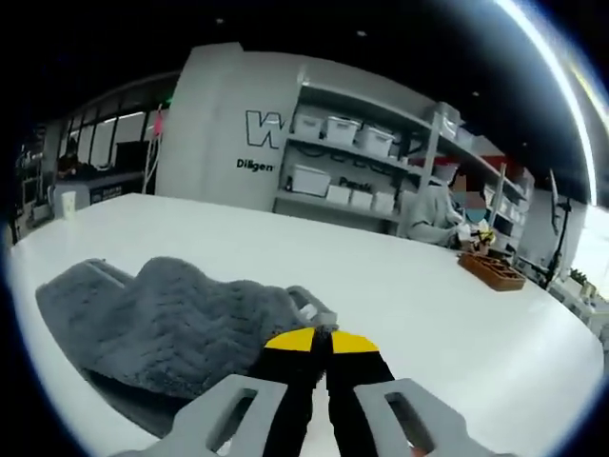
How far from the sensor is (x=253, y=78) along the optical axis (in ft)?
6.125

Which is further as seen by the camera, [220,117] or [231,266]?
[220,117]

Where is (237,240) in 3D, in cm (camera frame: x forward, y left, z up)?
(49.0, 19.6, -0.9)

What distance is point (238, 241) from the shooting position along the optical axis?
1.597 feet

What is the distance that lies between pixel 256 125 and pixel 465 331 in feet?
8.496

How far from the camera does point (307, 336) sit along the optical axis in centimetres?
10.0

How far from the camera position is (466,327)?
29.1 centimetres

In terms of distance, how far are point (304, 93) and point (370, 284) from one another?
6.785ft

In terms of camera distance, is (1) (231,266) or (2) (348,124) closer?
(1) (231,266)

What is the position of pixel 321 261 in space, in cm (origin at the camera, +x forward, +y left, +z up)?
(48.3, -1.7, -5.9)

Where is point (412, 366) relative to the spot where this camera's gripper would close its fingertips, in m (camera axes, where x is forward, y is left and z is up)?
(0.078, -0.120, -0.117)

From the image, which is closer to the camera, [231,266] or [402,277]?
[231,266]

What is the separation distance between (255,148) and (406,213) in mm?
1901

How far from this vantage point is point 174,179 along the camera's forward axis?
2.044 m

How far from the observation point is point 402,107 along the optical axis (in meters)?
2.161

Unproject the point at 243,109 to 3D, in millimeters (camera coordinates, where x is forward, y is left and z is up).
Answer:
(2003, 871, 1564)

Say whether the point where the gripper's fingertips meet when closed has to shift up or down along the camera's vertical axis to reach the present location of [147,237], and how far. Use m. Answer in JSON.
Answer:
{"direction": "up", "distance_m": 0.053}

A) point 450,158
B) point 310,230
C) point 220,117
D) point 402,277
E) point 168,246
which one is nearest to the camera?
point 168,246

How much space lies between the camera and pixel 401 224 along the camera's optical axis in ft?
3.929

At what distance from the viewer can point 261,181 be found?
2.338 m

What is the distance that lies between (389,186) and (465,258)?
6.597 feet

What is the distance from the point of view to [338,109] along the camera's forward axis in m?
2.095

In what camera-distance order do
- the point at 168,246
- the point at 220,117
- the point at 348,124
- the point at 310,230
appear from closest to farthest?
the point at 168,246 → the point at 310,230 → the point at 348,124 → the point at 220,117

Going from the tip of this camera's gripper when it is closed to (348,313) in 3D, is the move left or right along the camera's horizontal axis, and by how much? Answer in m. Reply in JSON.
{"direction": "right", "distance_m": 0.044}

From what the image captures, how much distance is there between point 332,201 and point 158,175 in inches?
88.97

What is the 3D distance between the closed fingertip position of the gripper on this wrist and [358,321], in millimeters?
189

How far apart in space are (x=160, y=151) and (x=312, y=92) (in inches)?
78.54
